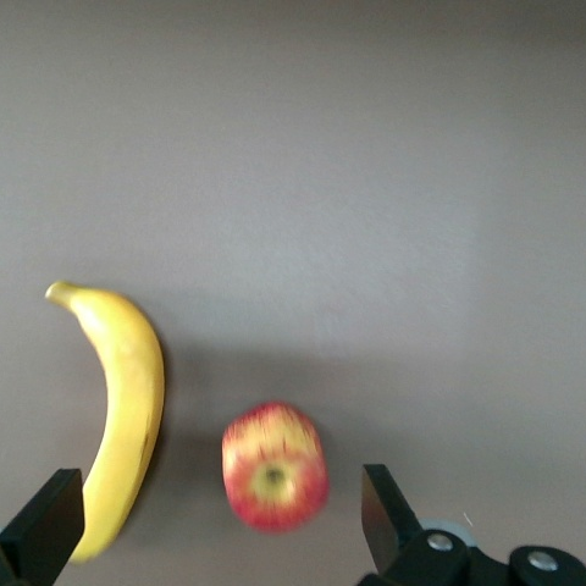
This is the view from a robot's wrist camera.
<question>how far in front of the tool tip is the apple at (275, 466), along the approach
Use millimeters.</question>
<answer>117 millimeters in the pointing direction.</answer>
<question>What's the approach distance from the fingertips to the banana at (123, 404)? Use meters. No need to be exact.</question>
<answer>0.14 meters.</answer>
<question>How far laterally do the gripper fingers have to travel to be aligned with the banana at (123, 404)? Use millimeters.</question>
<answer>Approximately 74 millimeters to the left.</answer>
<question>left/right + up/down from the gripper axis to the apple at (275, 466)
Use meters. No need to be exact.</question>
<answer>The in-plane displacement from the gripper axis to the apple at (275, 466) amounts to 0.02 meters to the right and 0.05 meters down.</answer>
